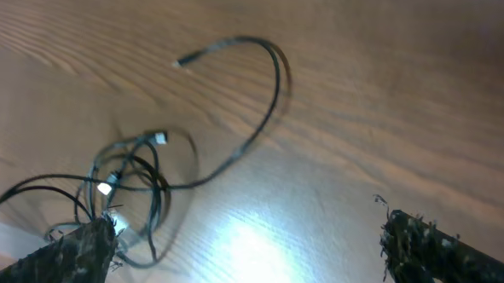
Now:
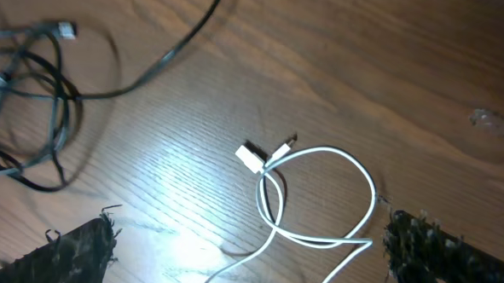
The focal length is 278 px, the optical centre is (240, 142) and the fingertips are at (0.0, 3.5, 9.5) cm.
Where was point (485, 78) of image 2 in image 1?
out of view
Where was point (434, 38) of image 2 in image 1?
[477, 117]
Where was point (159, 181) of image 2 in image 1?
[233, 259]
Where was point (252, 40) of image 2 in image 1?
[304, 133]
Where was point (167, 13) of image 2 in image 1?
[234, 119]
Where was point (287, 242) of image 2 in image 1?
out of view
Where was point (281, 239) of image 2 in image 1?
out of view
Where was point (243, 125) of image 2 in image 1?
[304, 207]
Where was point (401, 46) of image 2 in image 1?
[443, 126]
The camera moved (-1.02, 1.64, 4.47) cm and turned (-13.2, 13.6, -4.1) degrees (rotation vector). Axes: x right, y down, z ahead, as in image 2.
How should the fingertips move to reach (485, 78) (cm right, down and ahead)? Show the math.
Match in image 1: out of view, so can't triangulate
Depth by eye ~ 22.1 cm
Right of the camera ~ 19.8 cm
Down from the camera ~ -5.2 cm
From the fingertips = (right, down, depth) - fingertips = (19.8, -5.2, 22.1) - (0.0, 3.5, 9.5) = (19.8, -8.7, 12.6) cm
Would closing now pinch that exact spot? no
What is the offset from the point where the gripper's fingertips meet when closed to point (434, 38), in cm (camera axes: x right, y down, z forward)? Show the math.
Match in image 1: (477, 117)
Lens distortion: small
Without the rotation = (477, 117) rotated by (13.2, -13.6, 4.1) degrees = (390, 72)
Parallax in x = 390 - 434 = -44 px
Pixels from centre = 390 - 240 = 150 px
Depth = (focal length * move right - pixels from centre * move ahead) / parallax = (278 * (-1.02) - 150 * 4.47) / (-44) = (-283.56 - 670.5) / (-44) = -954.06 / (-44) = 21.7 cm
Right of the camera ~ 15.4 cm
Down from the camera ~ -8.2 cm
From the fingertips = (right, down, depth) - fingertips = (15.4, -8.2, 21.7) - (0.0, 3.5, 9.5) = (15.4, -11.7, 12.2) cm
Would closing now pinch that exact spot? no
